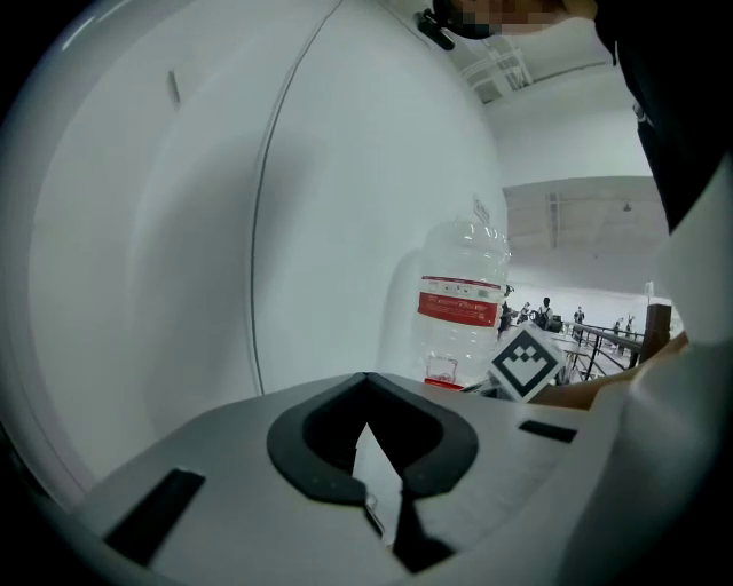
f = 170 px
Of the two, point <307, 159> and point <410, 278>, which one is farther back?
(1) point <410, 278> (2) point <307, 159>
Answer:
(1) point <410, 278>
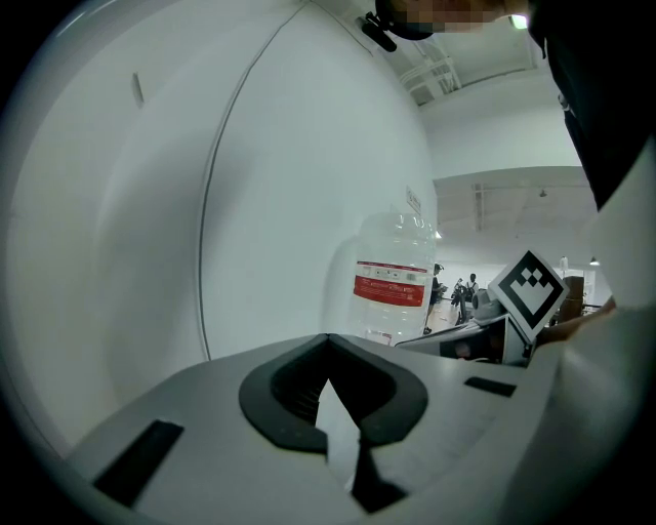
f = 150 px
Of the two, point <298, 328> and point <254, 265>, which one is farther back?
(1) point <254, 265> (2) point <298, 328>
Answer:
(2) point <298, 328>
